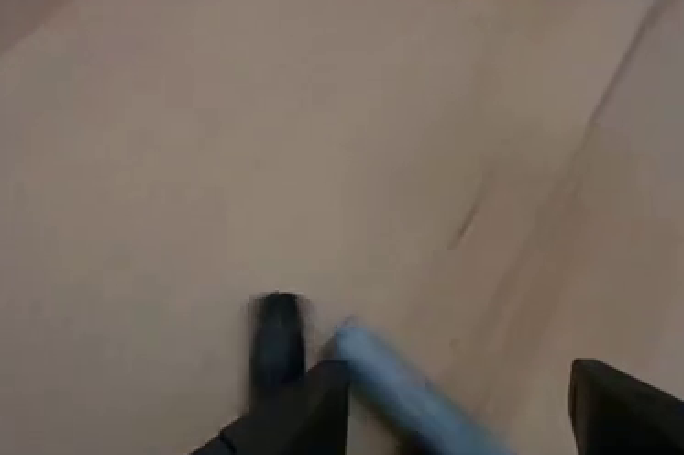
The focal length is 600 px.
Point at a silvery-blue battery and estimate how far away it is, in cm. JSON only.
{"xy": [393, 386], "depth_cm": 11.2}
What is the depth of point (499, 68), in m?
0.15
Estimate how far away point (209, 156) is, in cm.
12.3
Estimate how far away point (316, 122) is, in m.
0.13
